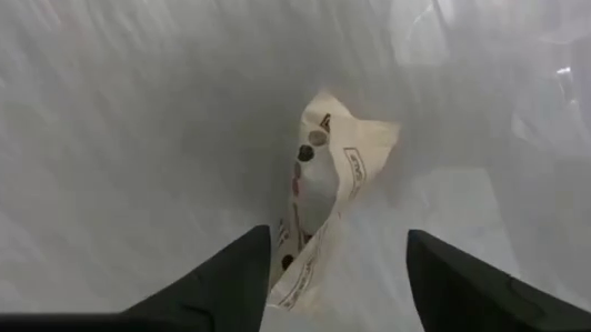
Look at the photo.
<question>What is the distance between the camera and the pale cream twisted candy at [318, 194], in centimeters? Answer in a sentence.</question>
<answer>The z-distance from the camera to the pale cream twisted candy at [318, 194] is 9.7 cm.</answer>
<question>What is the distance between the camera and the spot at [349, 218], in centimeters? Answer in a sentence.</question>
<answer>The z-distance from the camera to the spot at [349, 218] is 12.2 cm.</answer>
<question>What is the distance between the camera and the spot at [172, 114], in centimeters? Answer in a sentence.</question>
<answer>The z-distance from the camera to the spot at [172, 114] is 11.3 cm.</answer>
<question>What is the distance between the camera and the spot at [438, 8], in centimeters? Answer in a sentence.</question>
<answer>The z-distance from the camera to the spot at [438, 8] is 9.4 cm.</answer>
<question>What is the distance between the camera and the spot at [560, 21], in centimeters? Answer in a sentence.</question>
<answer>The z-distance from the camera to the spot at [560, 21] is 9.3 cm.</answer>
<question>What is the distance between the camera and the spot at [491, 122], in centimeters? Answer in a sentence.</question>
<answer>The z-distance from the camera to the spot at [491, 122] is 10.5 cm.</answer>
